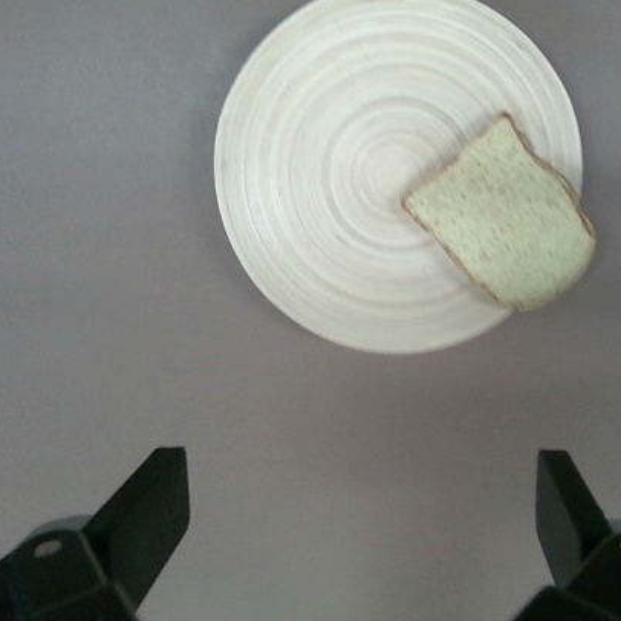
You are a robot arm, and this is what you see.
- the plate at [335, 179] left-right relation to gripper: Left.
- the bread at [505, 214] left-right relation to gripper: Right.
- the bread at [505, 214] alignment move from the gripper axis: 0.097 m right, 0.071 m up.
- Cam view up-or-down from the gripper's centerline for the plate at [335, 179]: Up.
